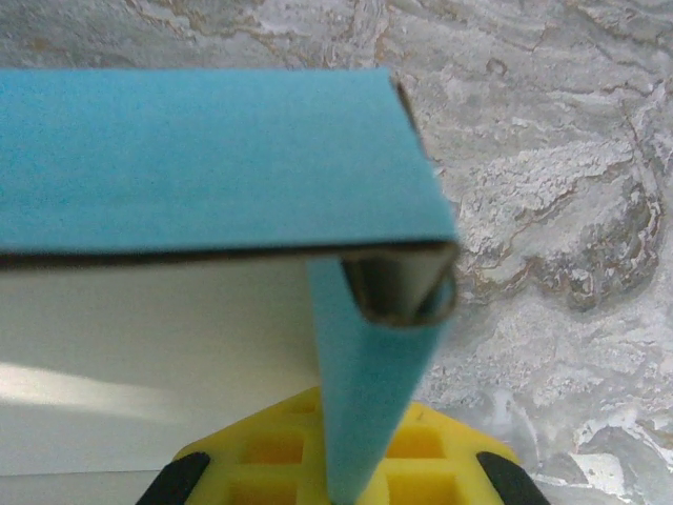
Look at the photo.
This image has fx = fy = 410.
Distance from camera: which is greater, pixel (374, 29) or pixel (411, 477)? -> pixel (374, 29)
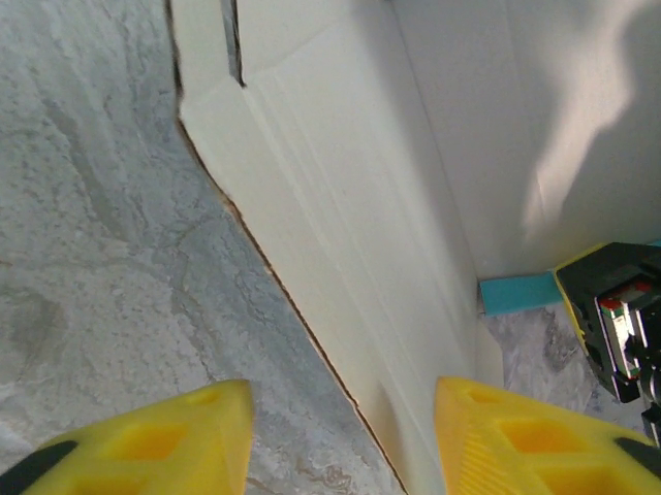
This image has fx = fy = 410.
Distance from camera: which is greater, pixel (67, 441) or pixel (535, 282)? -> pixel (535, 282)
